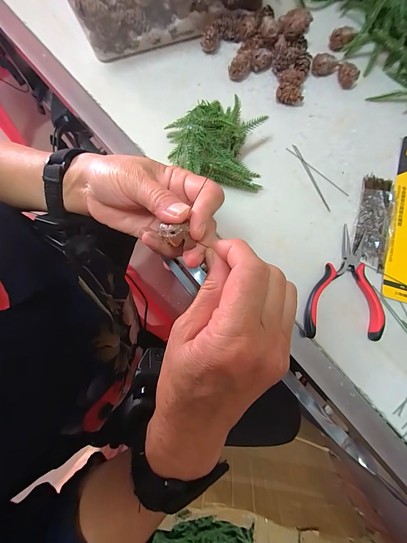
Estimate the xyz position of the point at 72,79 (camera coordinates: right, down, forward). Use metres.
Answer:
(-0.181, -0.266, 0.349)

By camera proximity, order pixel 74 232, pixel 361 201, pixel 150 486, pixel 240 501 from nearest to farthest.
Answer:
pixel 150 486 → pixel 74 232 → pixel 361 201 → pixel 240 501

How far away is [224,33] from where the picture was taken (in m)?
0.357

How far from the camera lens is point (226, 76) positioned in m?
0.355

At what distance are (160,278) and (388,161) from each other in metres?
0.858

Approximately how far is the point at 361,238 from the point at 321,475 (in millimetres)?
609

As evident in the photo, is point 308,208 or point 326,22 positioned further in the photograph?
point 326,22

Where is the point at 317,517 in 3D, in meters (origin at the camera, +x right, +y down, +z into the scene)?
(0.231, 0.497, 0.509)

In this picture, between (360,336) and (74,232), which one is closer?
(74,232)

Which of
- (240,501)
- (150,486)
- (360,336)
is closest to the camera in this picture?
(150,486)

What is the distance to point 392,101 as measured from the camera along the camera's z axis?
1.140ft

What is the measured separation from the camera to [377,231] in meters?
0.301

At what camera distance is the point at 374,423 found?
0.266 meters

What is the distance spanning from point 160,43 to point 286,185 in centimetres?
27.3

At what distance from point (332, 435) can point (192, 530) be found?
1.975ft

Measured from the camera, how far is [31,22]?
0.365 metres

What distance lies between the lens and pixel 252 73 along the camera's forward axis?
13.98 inches

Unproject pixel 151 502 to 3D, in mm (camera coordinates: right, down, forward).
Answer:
(-31, 139, 151)

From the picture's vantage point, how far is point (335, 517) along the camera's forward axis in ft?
1.687

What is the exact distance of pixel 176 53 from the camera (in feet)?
1.187

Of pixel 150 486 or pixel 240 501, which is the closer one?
pixel 150 486

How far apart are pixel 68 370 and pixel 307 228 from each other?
312 millimetres

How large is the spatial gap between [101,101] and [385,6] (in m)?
0.401
